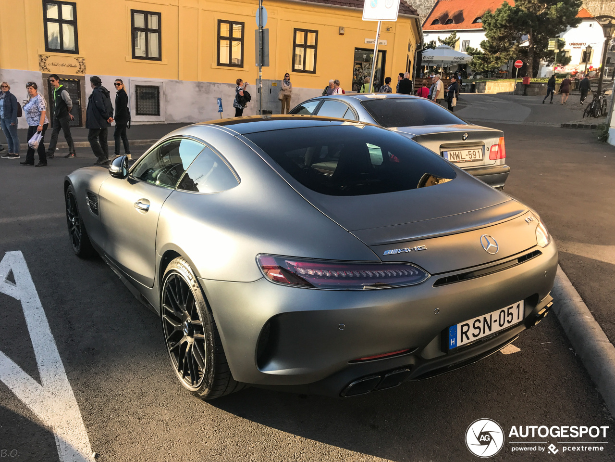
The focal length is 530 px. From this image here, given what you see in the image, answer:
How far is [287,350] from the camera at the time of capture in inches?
88.4

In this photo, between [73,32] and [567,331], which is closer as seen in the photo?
[567,331]

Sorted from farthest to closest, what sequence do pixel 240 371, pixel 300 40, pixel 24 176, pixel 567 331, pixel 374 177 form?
1. pixel 300 40
2. pixel 24 176
3. pixel 567 331
4. pixel 374 177
5. pixel 240 371

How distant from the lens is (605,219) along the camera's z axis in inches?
258

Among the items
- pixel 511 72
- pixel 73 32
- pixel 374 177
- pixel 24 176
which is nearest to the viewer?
pixel 374 177

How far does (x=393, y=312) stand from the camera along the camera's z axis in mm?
2186

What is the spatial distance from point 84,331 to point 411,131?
4.08 m

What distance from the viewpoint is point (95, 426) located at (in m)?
2.59

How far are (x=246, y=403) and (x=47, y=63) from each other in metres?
19.9

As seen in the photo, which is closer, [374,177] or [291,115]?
[374,177]

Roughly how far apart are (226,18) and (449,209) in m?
21.3

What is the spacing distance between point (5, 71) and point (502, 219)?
2038cm

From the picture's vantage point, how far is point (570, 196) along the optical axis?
7.87m

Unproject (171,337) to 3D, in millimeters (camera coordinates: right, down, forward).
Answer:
(-772, 606, 3004)

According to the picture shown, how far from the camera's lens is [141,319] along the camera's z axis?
3.80 m

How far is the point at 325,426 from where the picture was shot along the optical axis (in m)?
2.63

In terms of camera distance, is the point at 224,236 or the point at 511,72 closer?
the point at 224,236

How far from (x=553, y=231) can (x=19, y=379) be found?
536 cm

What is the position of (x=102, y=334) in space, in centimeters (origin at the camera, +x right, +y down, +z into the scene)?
(-138, 70, 355)

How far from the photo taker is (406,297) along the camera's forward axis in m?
2.20

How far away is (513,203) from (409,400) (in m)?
1.22

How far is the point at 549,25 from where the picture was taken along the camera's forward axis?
53156mm

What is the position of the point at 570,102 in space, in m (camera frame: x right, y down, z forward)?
(17.52, -8.56, 35.16)
